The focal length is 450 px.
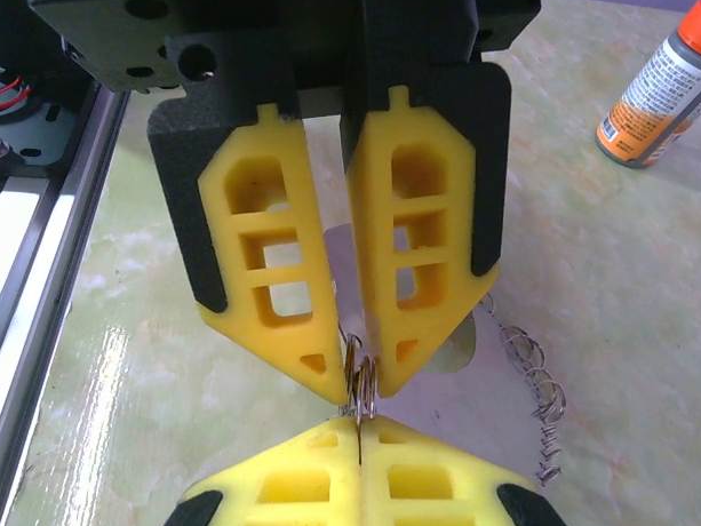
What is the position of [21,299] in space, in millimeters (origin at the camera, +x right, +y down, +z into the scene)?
(-164, 18, 219)

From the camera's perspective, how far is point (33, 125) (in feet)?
0.882

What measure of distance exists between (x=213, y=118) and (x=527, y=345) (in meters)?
0.224

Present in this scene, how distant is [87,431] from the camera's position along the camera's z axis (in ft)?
0.621

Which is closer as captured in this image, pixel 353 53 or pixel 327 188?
pixel 353 53

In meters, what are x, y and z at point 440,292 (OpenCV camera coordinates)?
(0.019, 0.006, 0.092)

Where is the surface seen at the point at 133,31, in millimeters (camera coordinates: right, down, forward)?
(-38, -41, 78)

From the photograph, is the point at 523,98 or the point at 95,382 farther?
the point at 523,98

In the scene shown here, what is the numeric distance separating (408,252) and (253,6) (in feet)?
0.169

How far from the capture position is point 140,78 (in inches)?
3.93

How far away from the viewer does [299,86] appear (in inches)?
4.30

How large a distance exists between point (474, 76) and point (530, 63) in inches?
15.75

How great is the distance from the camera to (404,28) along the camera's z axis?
0.074 m

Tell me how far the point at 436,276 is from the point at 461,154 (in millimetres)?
25

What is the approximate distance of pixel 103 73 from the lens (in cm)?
9.5

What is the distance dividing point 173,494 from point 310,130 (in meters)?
0.236

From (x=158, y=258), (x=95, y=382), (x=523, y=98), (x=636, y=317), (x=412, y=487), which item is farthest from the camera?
(x=523, y=98)

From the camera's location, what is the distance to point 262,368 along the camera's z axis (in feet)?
0.712

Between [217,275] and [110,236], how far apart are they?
193mm

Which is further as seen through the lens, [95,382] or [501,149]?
[95,382]

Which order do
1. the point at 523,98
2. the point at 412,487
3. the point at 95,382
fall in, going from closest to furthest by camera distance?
the point at 412,487 → the point at 95,382 → the point at 523,98

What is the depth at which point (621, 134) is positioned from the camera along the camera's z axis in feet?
1.110

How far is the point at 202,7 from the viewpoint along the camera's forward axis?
74mm
